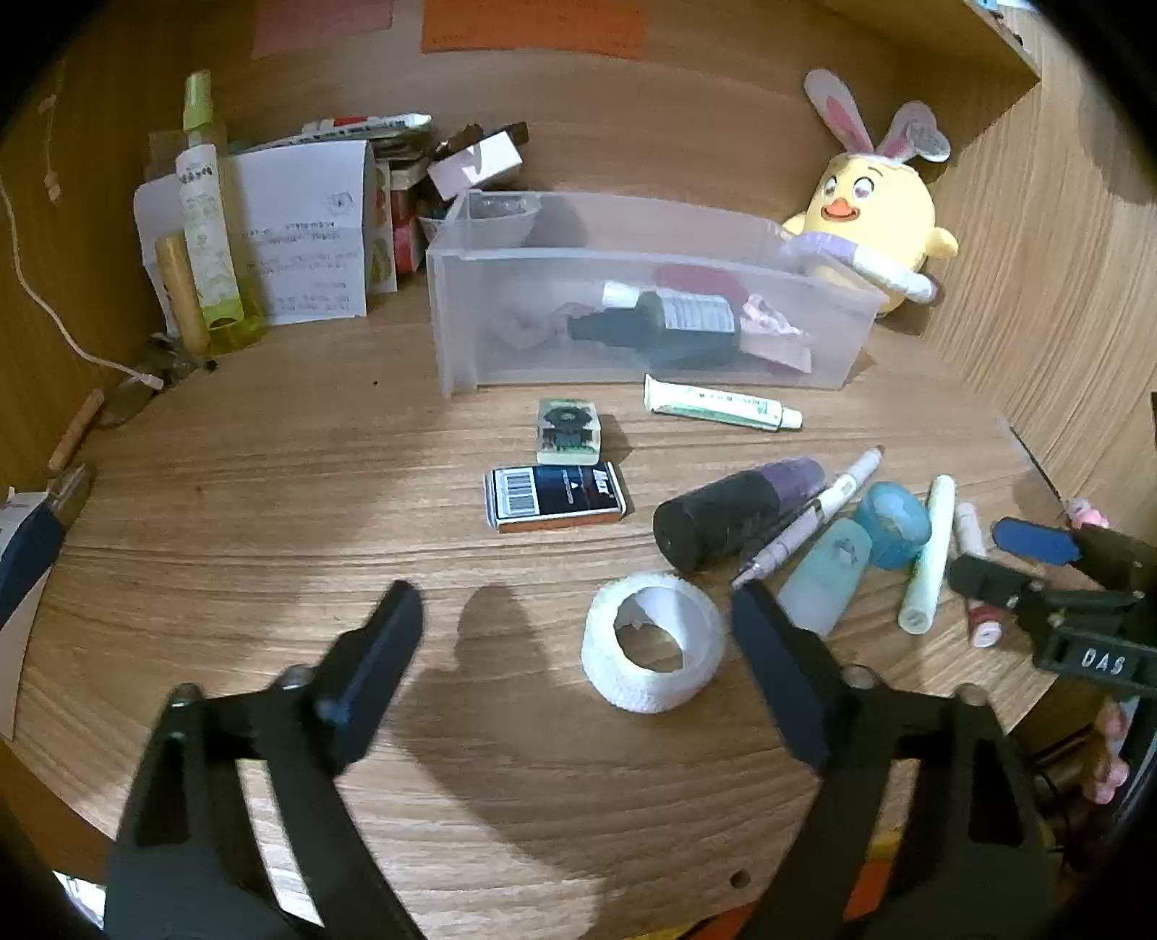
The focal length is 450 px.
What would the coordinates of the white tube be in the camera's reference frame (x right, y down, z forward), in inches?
(2.9, -1.3, 8.4)
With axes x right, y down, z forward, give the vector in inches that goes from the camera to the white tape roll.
(1.0, 2.3, 5.2)
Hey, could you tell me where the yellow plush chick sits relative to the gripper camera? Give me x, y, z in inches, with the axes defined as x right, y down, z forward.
(10.6, -9.1, 11.7)
